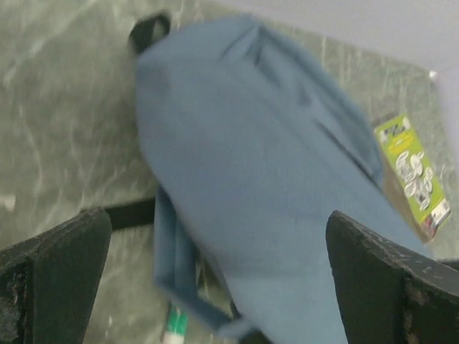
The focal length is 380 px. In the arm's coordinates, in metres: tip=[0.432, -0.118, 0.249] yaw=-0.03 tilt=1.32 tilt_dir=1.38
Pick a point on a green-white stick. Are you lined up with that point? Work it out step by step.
Green-white stick: pixel (174, 328)
Where the gripper would land if lowered straight down: (82, 270)
Error right in the image ≈ 0.093 m
Error up in the image ≈ -0.047 m
Image right, in the arm's axes = (cos(yaw), sin(yaw)) = (cos(-0.03), sin(-0.03)) = (1.000, -0.030)
Image up, in the arm's axes = (-sin(yaw), cos(yaw)) = (0.030, 1.000)
Move = error right * image right + error up * image up = 0.093 * (1.000, -0.030) + (-0.047) * (0.030, 1.000) = (0.092, -0.050) m
Goal = tip + move = (0.432, -0.118) + (0.092, -0.050) = (0.524, -0.168) m
Length of the move = sqrt(0.092^2 + (-0.050)^2) = 0.105 m
Lined up (within 0.02 m)? 0.105 >= 0.02, so no
